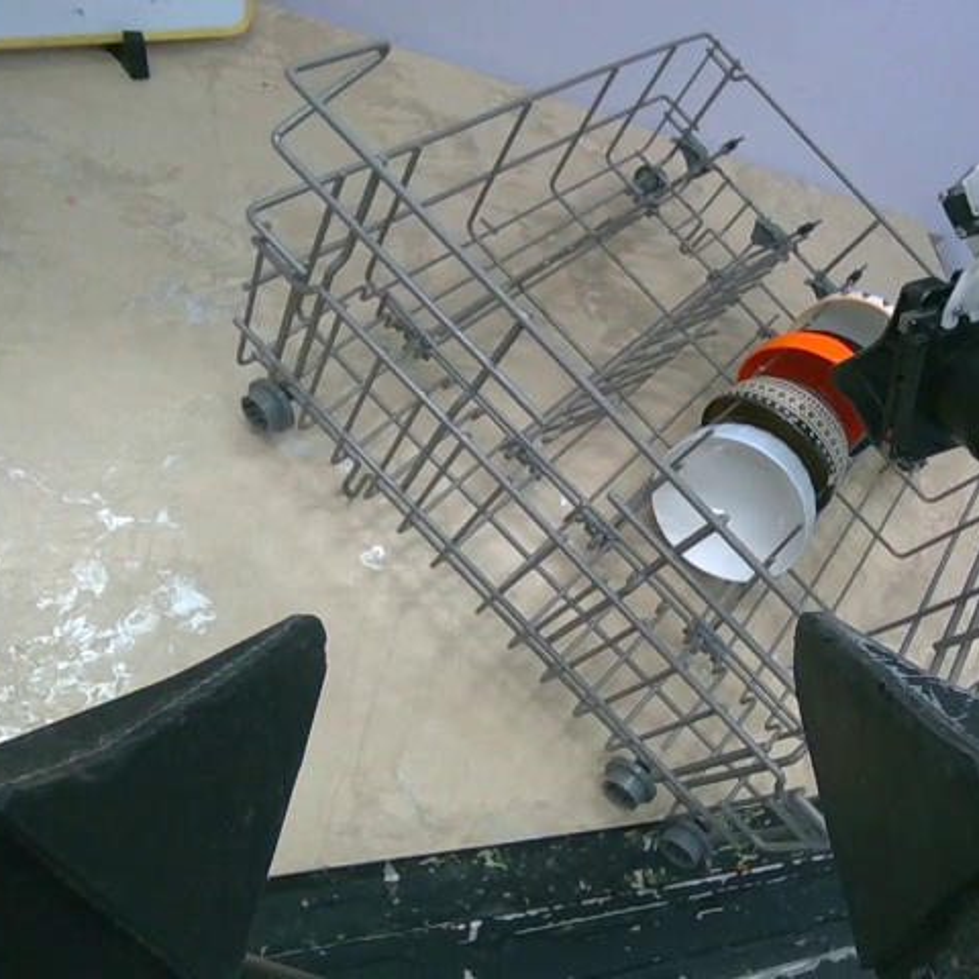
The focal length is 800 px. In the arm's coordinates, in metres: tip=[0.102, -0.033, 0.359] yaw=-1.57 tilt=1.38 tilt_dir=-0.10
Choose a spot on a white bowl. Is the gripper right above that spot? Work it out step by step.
White bowl: pixel (743, 470)
Spot straight below the gripper: (286, 842)
Offset right in the picture: about 0.243 m
Offset up in the picture: about 0.239 m
Picture right, in the arm's axes = (cos(yaw), sin(yaw)) = (cos(-1.57), sin(-1.57)) = (0.001, -1.000)
Picture up, in the arm's axes = (-sin(yaw), cos(yaw)) = (1.000, 0.001)
Move = offset right * picture right + offset up * picture up = 0.243 * (0.001, -1.000) + 0.239 * (1.000, 0.001) = (0.239, -0.243) m
Target = tip + move = (0.102, -0.033) + (0.239, -0.243) = (0.341, -0.276) m
Length of the move = sqrt(0.239^2 + (-0.243)^2) = 0.341 m
Lined up (within 0.02 m)? 0.341 >= 0.02, so no
